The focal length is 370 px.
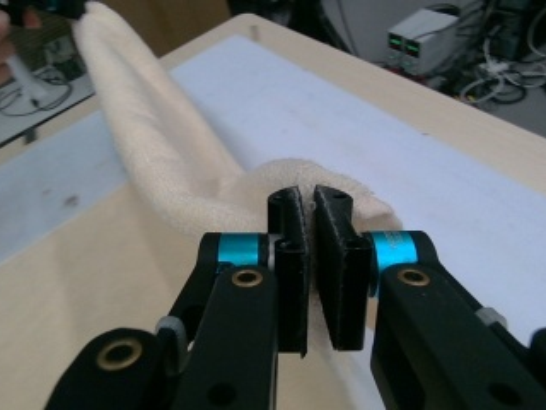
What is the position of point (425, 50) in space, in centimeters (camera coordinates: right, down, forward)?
(52.8, -53.4, 128.4)

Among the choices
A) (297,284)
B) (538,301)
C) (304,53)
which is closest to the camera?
(297,284)

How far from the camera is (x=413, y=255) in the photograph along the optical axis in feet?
0.26

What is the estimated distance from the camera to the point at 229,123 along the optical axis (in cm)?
45.2

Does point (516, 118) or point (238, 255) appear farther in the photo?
point (516, 118)

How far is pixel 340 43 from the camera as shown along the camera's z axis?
1.51 meters

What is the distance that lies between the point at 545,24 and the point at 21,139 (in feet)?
5.28

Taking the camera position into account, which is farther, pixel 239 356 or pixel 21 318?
pixel 21 318

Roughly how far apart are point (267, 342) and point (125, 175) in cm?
42.6

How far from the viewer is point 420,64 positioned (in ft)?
4.31

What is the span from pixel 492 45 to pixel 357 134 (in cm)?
131.4

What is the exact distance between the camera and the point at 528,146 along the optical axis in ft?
1.10

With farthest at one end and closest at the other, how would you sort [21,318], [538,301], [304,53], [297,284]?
1. [304,53]
2. [21,318]
3. [538,301]
4. [297,284]

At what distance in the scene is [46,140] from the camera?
54.1 cm

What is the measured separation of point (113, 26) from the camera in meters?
0.29

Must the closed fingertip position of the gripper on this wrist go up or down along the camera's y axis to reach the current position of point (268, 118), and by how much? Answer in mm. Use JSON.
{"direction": "up", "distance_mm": 108}

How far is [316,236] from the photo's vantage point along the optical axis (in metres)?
0.10

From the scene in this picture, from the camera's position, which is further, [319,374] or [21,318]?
[21,318]

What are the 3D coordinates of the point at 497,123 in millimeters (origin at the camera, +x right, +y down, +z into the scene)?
(219, -79, 364)

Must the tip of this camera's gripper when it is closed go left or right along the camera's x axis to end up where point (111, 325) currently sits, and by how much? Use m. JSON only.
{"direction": "left", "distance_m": 0.143}

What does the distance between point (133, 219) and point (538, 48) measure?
1576 millimetres

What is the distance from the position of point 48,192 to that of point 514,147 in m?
0.51

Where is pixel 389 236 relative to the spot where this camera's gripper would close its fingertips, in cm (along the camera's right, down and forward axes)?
(1.9, 0.1, -2.8)

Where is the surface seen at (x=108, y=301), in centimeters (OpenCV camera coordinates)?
(-14.6, 8.6, 32.6)

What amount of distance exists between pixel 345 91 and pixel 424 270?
406 mm

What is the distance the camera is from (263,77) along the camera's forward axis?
50.1cm

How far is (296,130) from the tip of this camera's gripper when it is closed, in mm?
314
